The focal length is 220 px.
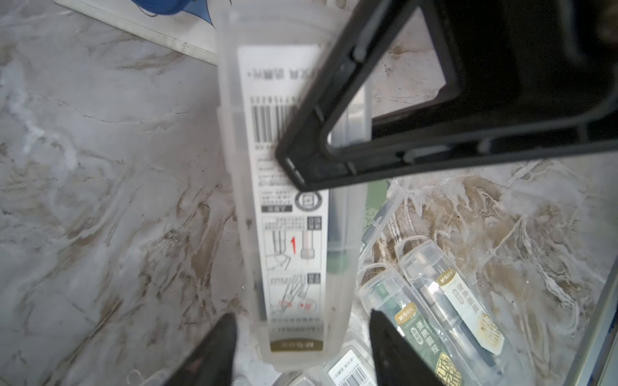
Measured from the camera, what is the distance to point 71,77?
0.734 ft

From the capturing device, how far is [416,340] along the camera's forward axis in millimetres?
181

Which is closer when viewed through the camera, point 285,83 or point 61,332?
point 285,83

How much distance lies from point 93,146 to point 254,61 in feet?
0.78

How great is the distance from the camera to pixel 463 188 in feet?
0.79

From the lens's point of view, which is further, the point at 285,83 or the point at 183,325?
the point at 183,325

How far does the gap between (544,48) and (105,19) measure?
1.204ft

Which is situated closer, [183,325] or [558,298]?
[183,325]

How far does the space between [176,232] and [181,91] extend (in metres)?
0.14

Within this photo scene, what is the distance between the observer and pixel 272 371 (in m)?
0.18

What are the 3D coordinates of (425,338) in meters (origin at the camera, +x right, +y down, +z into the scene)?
(0.101, 0.108, 0.182)

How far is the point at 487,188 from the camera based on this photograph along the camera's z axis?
0.24m

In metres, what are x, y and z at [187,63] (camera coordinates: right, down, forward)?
(-0.131, -0.143, 0.241)

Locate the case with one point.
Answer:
(294, 233)

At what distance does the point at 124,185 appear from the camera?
0.20 metres

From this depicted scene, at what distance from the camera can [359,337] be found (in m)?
0.19

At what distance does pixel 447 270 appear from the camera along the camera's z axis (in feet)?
0.65

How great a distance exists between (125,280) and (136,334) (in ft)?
0.14
